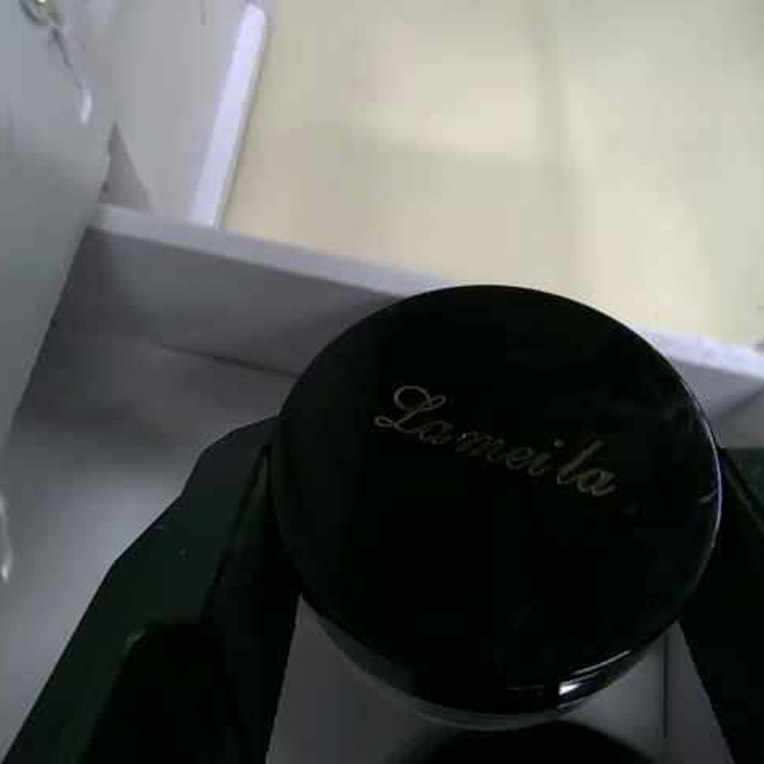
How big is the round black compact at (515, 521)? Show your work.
True size ≈ 4.9 cm
Opposite edges: (377, 314), (618, 676)
Size in the image = √((618 - 377)² + (676 - 314)²) = 435 px
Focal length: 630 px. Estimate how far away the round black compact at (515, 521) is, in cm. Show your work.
Depth = focal length · true size / size in the image = 630 · 4.9 / 435 = 7.1 cm
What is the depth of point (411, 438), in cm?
7.1
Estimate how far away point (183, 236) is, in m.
0.10
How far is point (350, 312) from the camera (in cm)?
10.4
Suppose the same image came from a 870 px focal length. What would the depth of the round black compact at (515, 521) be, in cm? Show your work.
Depth = focal length · true size / size in the image = 870 · 4.9 / 435 = 9.8 cm
